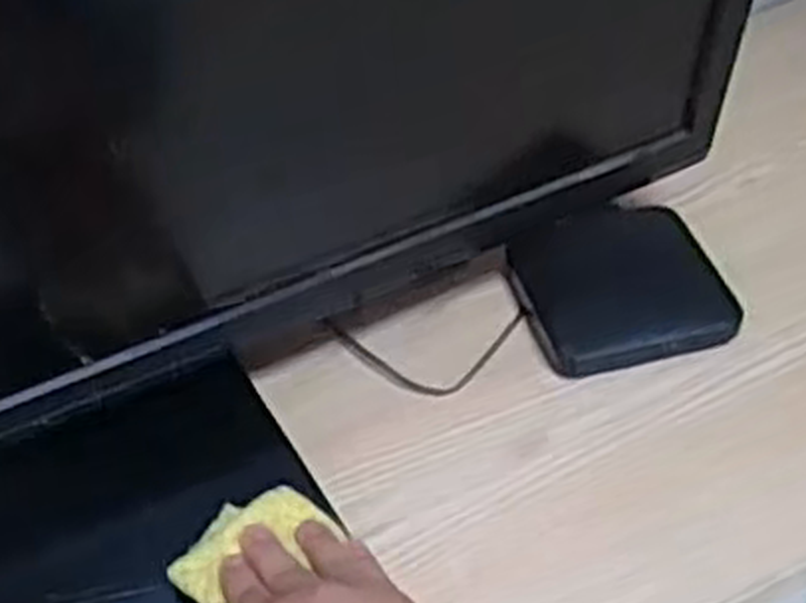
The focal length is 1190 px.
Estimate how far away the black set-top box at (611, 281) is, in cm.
71.3
